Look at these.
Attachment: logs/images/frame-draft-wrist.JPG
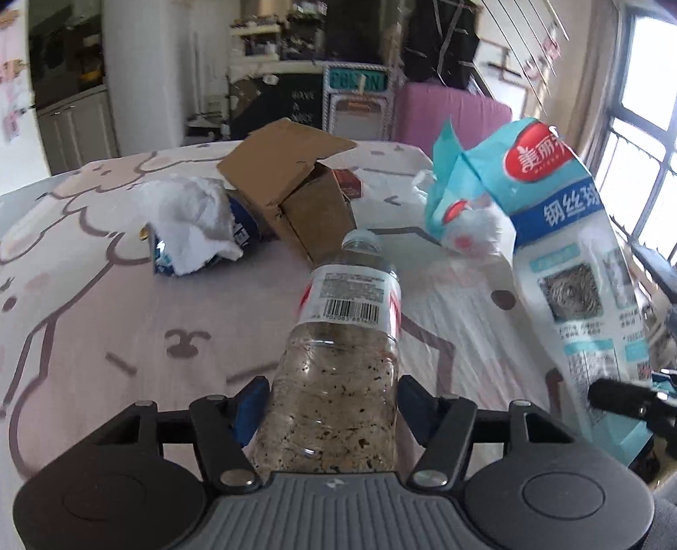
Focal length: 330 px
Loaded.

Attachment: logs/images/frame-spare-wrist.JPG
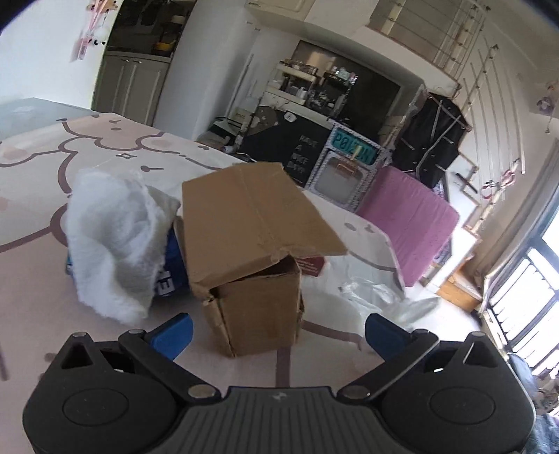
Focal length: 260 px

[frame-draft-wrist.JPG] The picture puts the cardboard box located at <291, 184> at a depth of twenty-two centimetres.
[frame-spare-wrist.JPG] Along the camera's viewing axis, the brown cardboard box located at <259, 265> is thirteen centimetres out.
